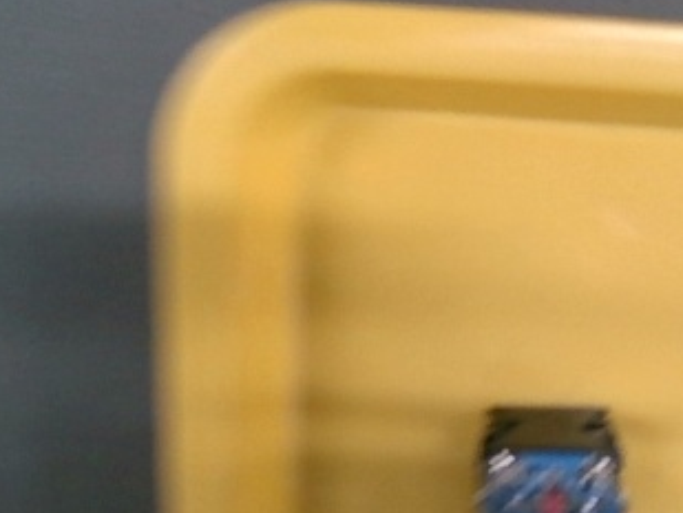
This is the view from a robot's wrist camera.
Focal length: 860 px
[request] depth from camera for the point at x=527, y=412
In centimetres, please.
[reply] 22.7
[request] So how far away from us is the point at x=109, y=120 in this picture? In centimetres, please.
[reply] 23.6
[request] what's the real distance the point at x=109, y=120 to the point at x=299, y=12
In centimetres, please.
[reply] 7.2
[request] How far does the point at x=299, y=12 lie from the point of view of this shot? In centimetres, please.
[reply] 18.8
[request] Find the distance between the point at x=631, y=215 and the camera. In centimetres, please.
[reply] 21.6
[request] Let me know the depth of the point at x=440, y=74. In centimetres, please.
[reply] 18.9
